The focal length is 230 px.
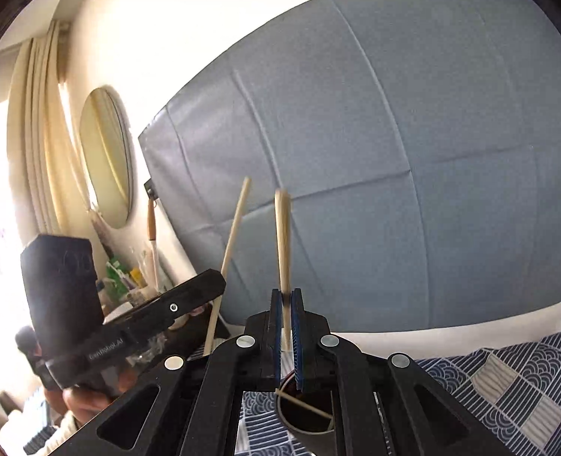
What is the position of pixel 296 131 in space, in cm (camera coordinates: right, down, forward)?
(2.5, -14.7, 33.1)

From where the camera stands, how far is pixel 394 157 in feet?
0.91

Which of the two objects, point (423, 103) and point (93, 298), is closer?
point (93, 298)

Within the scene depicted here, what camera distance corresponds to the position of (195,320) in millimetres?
625

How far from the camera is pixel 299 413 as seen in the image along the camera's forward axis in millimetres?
197

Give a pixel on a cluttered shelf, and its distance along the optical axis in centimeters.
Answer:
(128, 282), 81.1 centimeters

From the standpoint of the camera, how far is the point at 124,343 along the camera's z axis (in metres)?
0.10

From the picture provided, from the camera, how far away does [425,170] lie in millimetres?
262

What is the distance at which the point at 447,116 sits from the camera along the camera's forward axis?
21.6cm

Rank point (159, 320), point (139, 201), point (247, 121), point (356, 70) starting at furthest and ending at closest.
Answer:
point (139, 201) → point (247, 121) → point (356, 70) → point (159, 320)

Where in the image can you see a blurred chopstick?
(283, 245)

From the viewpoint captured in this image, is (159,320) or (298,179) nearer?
(159,320)

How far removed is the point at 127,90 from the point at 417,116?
721 mm

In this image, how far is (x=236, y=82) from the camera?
0.34 m

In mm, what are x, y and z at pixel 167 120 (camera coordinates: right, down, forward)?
(-263, -254, 449)

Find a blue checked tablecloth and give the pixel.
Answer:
(498, 387)

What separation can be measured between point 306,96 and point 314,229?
214 mm

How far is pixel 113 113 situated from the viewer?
0.53m

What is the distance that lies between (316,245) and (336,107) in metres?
0.23

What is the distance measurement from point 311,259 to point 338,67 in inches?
12.75

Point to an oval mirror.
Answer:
(107,158)
